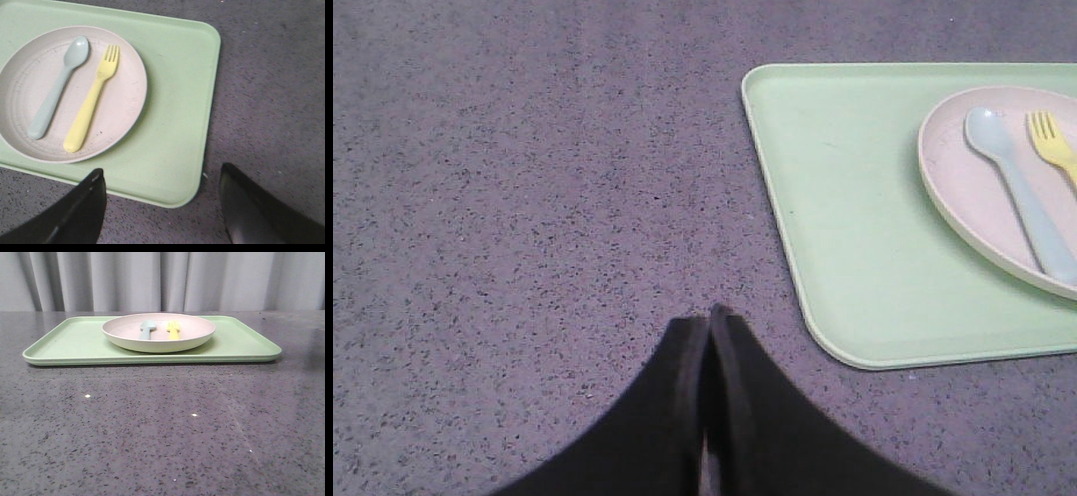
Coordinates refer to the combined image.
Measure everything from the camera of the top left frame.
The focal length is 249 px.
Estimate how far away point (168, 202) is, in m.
0.281
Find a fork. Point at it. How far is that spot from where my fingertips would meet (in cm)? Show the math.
Where the fingertips would meet: pixel (167, 185), depth ≈ 11.7 cm
Fork: pixel (91, 106), depth ≈ 32.9 cm
Ahead = object depth - fingertip depth = 32.9 - 11.7 = 21.2 cm
Right of the fingertips ≈ -9.4 cm
Down from the fingertips ≈ -4.4 cm
Total distance = sqrt(ahead^2 + right^2 + down^2) = sqrt(21.2^2 + (-9.4)^2 + (-4.4)^2) = 23.6 cm
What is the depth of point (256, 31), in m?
0.382
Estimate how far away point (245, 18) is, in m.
0.394
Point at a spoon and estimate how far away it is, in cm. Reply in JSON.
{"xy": [56, 87], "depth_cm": 34.0}
